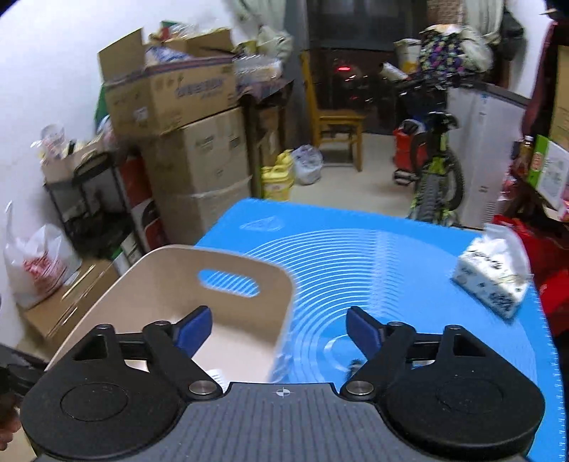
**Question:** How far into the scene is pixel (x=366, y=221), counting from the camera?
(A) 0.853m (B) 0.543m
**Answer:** B

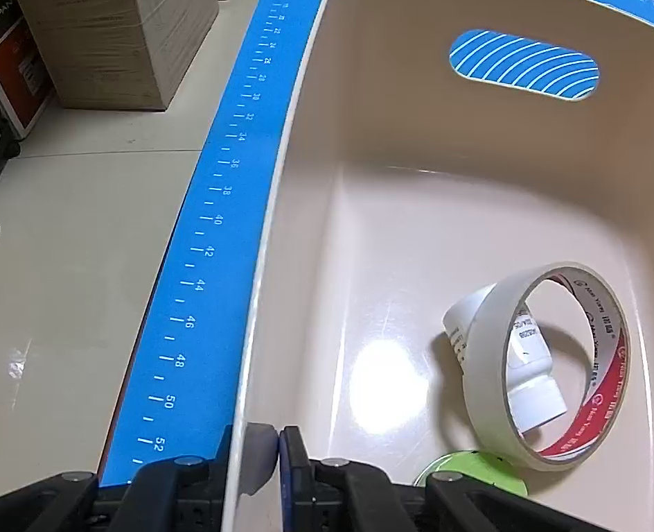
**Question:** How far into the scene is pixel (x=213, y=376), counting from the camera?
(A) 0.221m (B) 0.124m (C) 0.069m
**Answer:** A

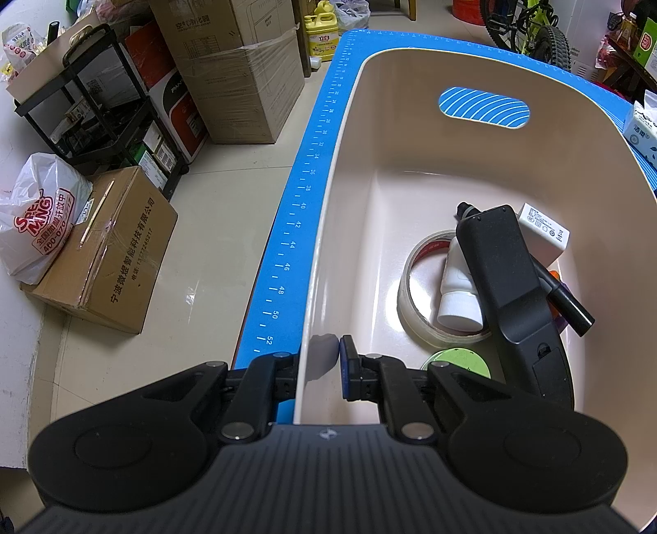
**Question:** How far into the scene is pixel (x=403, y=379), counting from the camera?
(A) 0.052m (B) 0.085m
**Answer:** B

